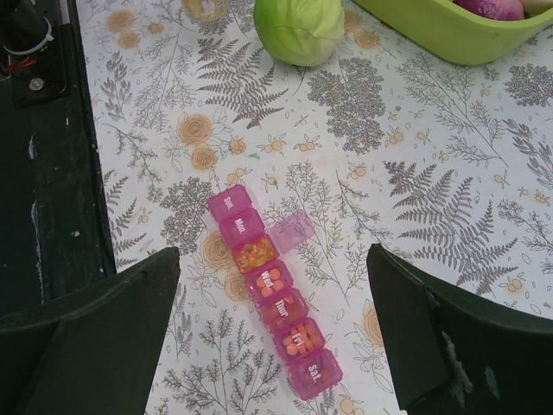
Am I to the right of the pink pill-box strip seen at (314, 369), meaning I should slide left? no
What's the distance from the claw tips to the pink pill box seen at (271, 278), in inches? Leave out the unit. 6.2
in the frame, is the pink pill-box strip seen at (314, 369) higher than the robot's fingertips no
